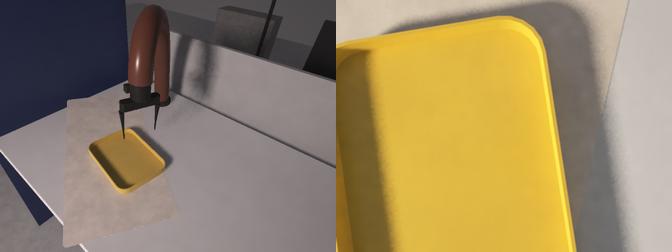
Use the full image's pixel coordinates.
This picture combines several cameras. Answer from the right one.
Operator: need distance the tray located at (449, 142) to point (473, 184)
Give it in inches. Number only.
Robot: 1.6
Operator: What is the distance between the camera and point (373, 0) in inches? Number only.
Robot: 9.4
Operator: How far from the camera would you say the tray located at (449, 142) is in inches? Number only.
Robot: 9.2
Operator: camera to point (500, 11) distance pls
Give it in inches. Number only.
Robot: 9.3
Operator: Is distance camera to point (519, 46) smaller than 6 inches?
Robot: no
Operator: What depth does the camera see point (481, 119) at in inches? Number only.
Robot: 9.1
